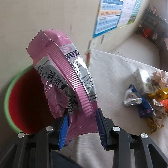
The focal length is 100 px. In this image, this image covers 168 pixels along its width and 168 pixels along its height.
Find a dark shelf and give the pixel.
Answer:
(152, 25)

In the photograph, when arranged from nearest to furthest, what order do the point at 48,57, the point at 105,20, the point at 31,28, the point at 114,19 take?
the point at 48,57 < the point at 31,28 < the point at 105,20 < the point at 114,19

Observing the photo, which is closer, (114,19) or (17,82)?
(17,82)

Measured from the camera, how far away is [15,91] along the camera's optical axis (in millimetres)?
256

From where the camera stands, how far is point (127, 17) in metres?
0.792

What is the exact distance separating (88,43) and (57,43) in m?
0.513

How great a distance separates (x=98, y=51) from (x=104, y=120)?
0.353 m

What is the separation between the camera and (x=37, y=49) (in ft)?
0.309

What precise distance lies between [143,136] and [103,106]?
0.677 feet

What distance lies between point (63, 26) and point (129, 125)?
0.416 m

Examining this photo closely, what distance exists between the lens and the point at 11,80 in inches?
10.45

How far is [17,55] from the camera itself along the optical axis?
0.239 m

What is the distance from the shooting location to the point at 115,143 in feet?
0.197

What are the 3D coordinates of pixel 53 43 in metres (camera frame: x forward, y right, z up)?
(0.092, -0.033, 0.044)

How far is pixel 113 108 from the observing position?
265 mm

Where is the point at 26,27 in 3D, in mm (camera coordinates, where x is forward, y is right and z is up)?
(202, -165, 167)

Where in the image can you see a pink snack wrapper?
(64, 79)

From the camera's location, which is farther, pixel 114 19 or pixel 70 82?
pixel 114 19

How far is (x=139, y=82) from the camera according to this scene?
30.6 centimetres
